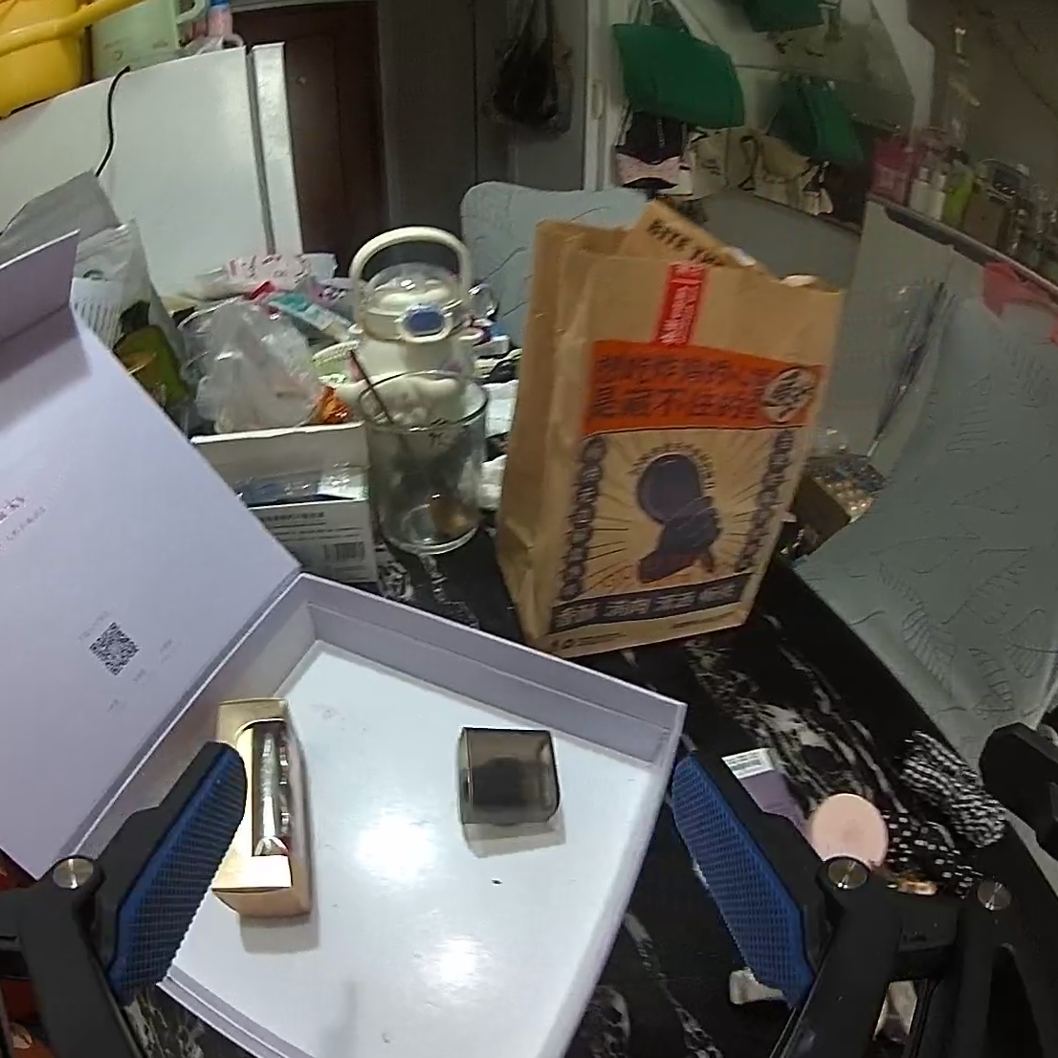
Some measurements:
Which side border of the image, left or right, has less space between it and the open white gift box @ (x=363, y=1023)? Answer: left
With a depth crop keeping only points farther than some threshold, which of the small grey metal cube @ (x=506, y=783) or the kettle-shaped bottle @ (x=410, y=324) could be kept while the other is removed? Answer: the kettle-shaped bottle
Someone says the small grey metal cube @ (x=506, y=783) is nearer to the camera than the kettle-shaped bottle @ (x=410, y=324). Are they right? Answer: yes
